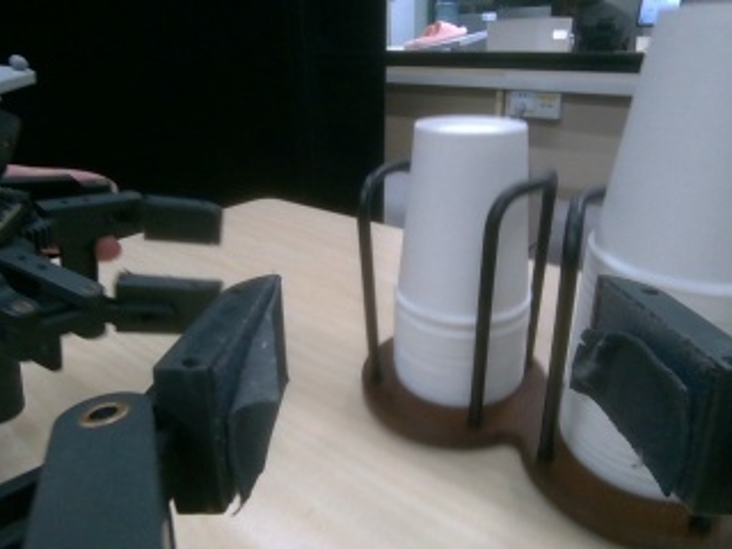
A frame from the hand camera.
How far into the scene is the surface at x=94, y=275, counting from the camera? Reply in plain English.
The camera is 25.8 centimetres from the surface at x=94, y=275.
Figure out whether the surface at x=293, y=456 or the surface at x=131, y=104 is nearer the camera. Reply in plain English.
The surface at x=293, y=456 is in front.
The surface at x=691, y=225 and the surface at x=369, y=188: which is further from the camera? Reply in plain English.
It would be the surface at x=369, y=188.
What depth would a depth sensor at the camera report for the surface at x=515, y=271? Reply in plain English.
Roughly 23.9 centimetres from the viewpoint.
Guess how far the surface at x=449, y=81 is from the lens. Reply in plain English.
Maybe 172.9 centimetres.
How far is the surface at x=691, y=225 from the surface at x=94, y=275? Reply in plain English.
approx 26.6 centimetres
